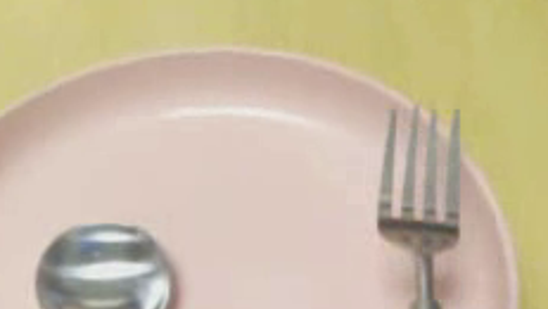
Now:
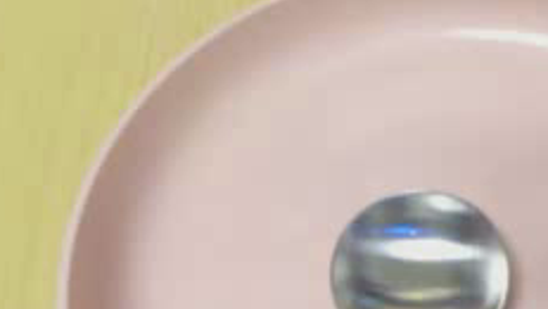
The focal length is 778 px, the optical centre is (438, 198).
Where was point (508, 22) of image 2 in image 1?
[259, 107]
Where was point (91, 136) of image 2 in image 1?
out of view
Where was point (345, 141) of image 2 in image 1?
[113, 191]
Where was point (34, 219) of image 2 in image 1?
out of view
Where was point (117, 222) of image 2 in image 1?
out of view
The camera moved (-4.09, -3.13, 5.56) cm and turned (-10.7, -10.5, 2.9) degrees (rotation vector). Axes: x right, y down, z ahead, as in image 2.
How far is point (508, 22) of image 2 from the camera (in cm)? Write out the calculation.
Match in image 1: (259, 107)
Lens distortion: too large to triangulate
Estimated depth ~ 23.6 cm
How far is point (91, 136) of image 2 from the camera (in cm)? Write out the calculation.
Match in image 1: out of view, so can't triangulate
Estimated depth ~ 23.5 cm
